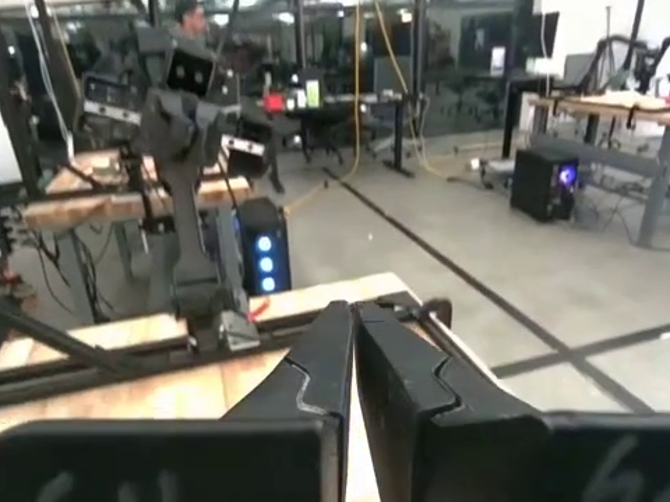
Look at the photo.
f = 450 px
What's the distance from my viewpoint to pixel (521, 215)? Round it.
About 379 centimeters
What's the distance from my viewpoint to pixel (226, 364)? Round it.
About 72 centimeters
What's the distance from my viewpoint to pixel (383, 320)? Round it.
About 9 centimeters
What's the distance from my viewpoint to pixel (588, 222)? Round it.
About 359 centimeters
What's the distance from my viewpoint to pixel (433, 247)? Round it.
About 326 centimeters
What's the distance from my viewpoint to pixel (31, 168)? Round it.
About 159 centimeters
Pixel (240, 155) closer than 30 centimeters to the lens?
Nope
